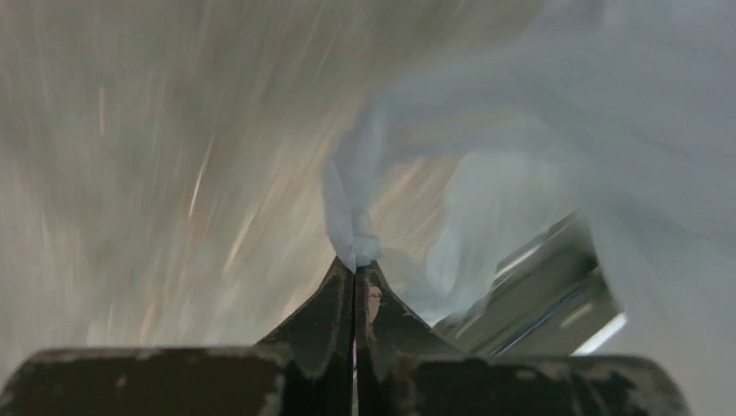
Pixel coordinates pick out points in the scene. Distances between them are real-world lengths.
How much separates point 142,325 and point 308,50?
0.637 ft

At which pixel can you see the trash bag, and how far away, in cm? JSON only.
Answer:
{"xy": [587, 108], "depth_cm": 38.4}

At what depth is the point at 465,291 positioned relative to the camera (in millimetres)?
370

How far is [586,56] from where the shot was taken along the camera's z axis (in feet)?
1.24

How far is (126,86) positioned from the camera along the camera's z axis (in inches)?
9.85

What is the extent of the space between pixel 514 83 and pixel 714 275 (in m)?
0.24

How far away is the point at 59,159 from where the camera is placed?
0.787 feet

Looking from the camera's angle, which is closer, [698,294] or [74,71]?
[74,71]

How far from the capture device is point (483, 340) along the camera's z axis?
38.0 cm

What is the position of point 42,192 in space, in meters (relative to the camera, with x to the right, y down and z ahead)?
(-0.171, -0.008, 0.238)

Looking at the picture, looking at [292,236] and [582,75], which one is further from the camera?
[582,75]

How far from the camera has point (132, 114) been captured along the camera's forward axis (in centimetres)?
25.3

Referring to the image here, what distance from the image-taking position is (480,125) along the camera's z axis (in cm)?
36.0

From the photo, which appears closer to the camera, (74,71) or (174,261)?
(74,71)

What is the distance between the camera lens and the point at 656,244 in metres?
0.42

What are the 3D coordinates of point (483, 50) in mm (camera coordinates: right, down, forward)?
(87, -118, 349)

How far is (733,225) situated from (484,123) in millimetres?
219

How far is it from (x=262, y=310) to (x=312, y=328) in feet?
0.73
